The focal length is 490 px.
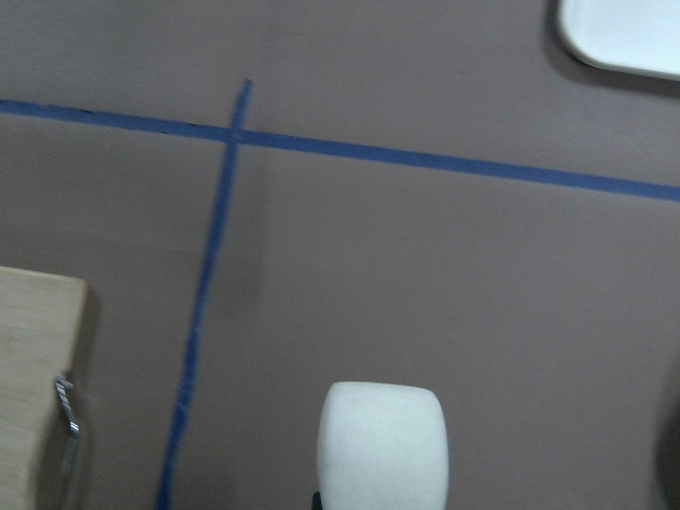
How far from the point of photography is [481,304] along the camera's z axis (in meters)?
0.32

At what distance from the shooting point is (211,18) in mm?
340

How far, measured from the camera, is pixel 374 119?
1.089ft

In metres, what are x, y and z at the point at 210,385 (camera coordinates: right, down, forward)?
(-0.083, 0.081, 0.315)

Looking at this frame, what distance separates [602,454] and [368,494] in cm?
24.2

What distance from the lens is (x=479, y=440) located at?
1.020 feet

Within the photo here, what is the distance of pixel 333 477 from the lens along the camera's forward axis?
0.462ft

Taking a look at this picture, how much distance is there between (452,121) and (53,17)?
28.5 cm

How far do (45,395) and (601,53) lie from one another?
42.1 cm

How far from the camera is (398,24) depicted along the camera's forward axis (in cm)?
33.9

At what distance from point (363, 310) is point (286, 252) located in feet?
0.21

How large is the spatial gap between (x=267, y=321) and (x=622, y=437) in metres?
0.24

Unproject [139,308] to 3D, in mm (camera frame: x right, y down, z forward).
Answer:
(-130, 33, 321)

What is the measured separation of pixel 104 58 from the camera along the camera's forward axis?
33.8 cm

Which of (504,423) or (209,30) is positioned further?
(209,30)

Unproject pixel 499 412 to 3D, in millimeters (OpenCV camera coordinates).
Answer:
(101, 98, 312)

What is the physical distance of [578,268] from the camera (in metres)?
0.32

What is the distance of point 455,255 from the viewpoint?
1.058 ft

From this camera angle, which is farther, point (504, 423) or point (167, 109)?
point (167, 109)

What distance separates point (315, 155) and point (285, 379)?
0.15 metres
